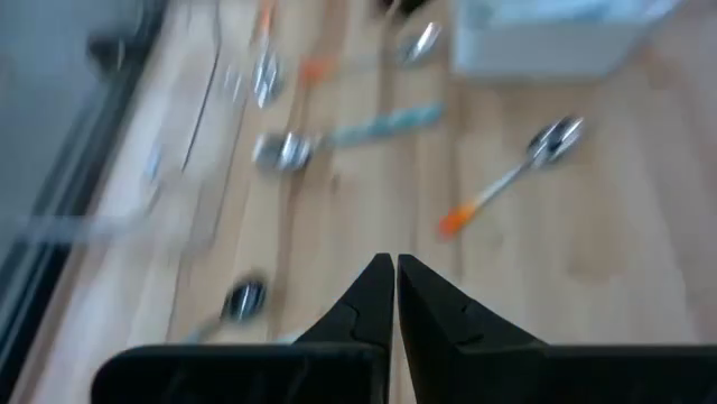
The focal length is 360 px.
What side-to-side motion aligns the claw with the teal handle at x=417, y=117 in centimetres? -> 4.9 centimetres right
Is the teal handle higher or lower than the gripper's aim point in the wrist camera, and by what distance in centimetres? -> 1.0 centimetres up
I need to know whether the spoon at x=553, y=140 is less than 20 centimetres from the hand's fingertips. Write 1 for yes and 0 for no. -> 0
